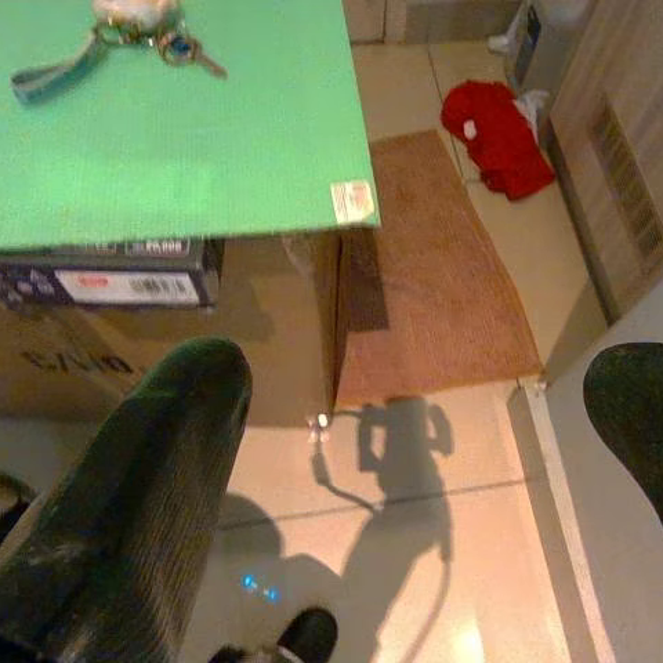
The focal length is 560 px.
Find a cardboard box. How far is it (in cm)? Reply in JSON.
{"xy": [62, 362], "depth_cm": 58.6}
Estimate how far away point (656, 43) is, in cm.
65.8
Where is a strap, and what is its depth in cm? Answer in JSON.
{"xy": [35, 83], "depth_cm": 34.6}
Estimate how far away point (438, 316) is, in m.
0.885
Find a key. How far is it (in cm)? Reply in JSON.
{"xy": [180, 49], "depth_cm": 37.6}
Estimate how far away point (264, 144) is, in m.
0.350
